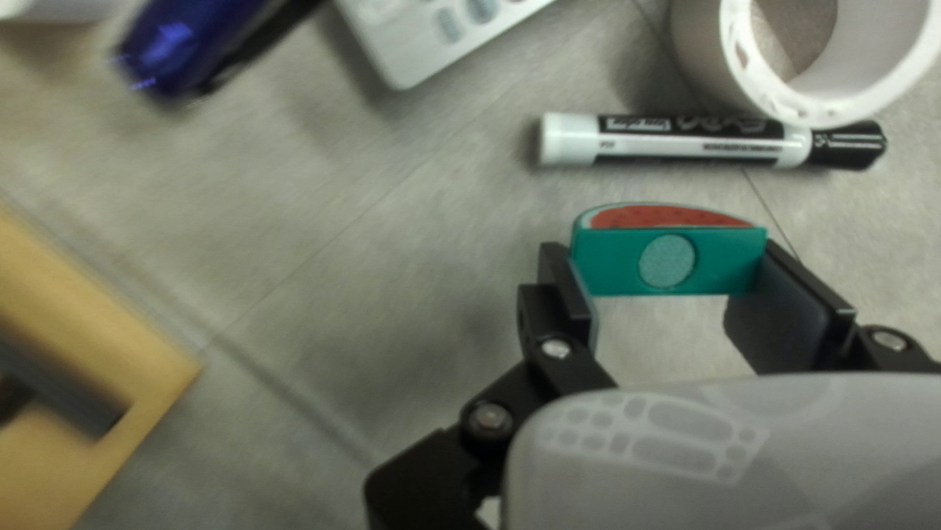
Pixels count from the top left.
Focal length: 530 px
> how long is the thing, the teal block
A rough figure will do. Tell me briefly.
5 centimeters end to end.
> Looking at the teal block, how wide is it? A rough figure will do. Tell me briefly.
Best guess: 2 centimeters.
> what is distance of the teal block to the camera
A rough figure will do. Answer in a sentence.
That's 14 centimeters.
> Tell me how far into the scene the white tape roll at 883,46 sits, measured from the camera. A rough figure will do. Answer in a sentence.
It's about 15 centimeters away.
